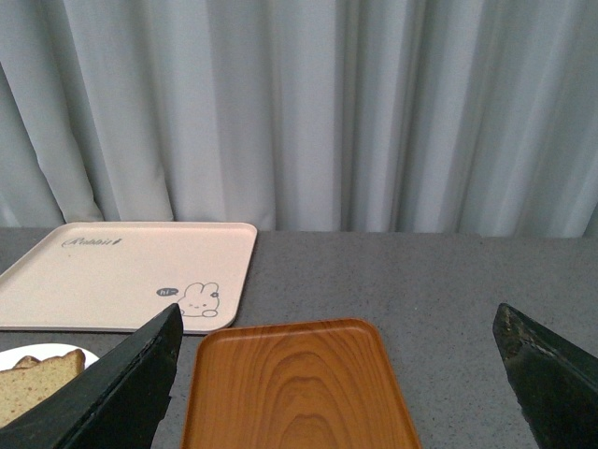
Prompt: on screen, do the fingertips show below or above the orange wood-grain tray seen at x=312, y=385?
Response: Above.

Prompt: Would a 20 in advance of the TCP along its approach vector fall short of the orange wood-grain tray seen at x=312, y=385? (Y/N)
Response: N.

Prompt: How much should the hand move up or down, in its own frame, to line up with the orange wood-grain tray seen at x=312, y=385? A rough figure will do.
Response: Down: 28 cm.

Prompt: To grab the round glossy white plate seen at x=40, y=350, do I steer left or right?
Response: Left.

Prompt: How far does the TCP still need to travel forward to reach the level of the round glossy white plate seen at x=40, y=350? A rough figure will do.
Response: Around 21 cm.

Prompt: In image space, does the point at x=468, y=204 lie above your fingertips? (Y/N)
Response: Y.

